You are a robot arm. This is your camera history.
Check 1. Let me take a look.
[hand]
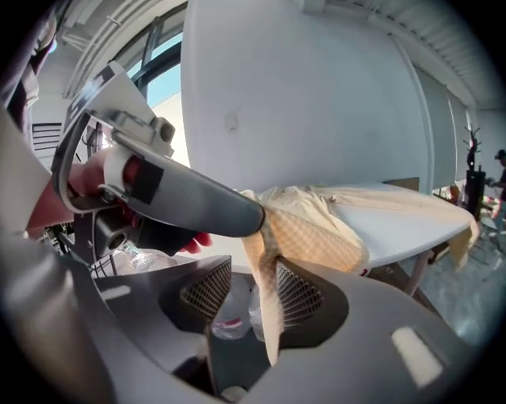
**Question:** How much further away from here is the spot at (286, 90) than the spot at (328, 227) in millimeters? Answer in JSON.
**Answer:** {"result_mm": 369}

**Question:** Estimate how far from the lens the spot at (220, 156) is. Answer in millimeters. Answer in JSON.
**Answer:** {"result_mm": 791}

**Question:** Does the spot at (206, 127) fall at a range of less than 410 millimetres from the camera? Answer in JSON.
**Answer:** {"result": false}

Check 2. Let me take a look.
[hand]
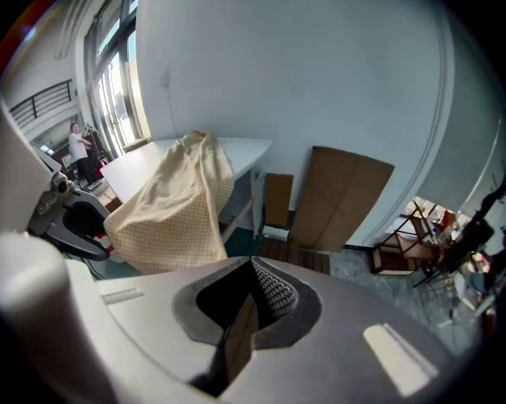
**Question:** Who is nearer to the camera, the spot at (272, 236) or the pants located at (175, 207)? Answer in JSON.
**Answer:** {"result": "pants located at (175, 207)"}

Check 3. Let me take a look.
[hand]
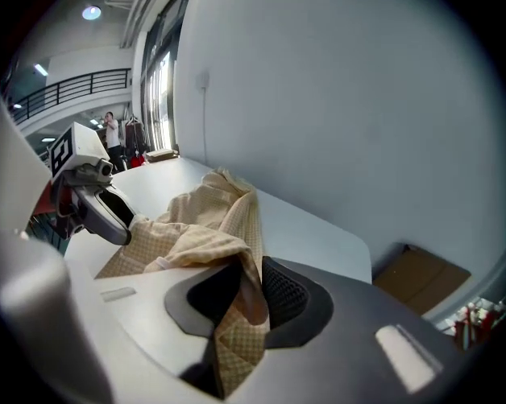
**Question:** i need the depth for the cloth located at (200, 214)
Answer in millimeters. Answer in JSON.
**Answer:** {"result_mm": 267}

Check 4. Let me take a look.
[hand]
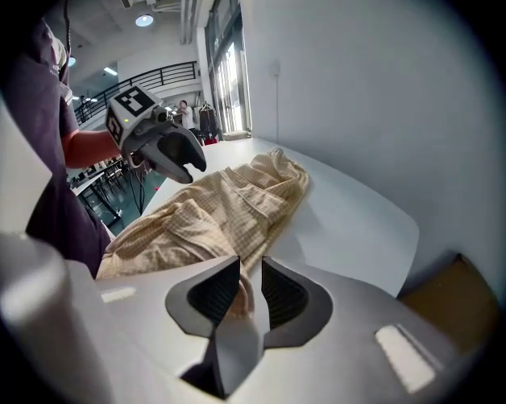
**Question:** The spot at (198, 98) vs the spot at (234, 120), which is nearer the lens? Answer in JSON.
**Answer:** {"result": "spot at (234, 120)"}

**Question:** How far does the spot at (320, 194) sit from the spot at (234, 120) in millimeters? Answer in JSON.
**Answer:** {"result_mm": 2640}

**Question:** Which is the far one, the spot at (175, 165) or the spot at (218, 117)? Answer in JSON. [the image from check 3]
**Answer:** {"result": "spot at (175, 165)"}

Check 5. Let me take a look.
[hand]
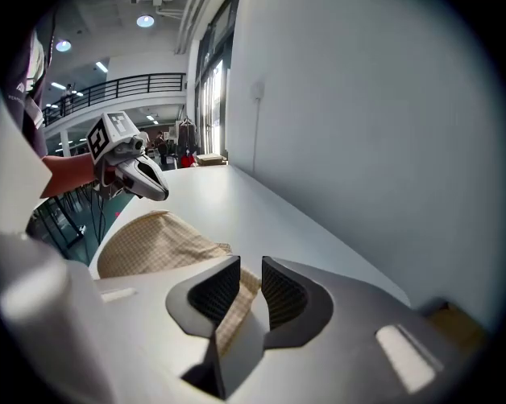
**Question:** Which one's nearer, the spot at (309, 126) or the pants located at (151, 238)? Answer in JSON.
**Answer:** {"result": "pants located at (151, 238)"}

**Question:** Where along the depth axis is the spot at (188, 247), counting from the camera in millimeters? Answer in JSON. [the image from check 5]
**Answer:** {"result_mm": 164}

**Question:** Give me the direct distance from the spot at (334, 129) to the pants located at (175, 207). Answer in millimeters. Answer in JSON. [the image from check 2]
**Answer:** {"result_mm": 831}

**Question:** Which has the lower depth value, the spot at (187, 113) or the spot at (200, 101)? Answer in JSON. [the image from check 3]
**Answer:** {"result": "spot at (200, 101)"}

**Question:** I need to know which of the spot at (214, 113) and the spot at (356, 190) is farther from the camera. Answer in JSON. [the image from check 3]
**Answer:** {"result": "spot at (214, 113)"}

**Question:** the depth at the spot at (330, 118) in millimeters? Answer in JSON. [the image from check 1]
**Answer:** {"result_mm": 629}

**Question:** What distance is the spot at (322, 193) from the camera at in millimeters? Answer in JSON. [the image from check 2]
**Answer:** {"result_mm": 806}

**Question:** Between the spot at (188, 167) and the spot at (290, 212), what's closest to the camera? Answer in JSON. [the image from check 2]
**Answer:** {"result": "spot at (188, 167)"}

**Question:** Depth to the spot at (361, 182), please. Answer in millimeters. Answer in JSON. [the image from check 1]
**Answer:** {"result_mm": 710}

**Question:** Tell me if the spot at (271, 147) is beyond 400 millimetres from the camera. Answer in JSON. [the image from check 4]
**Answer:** {"result": true}

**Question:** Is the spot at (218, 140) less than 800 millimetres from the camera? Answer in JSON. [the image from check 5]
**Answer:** {"result": false}

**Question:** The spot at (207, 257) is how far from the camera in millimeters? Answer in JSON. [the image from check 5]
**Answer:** {"result_mm": 159}

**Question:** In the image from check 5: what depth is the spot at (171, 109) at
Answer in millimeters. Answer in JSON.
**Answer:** {"result_mm": 3400}

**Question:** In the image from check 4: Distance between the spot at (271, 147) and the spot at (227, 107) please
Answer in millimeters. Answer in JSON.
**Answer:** {"result_mm": 2430}

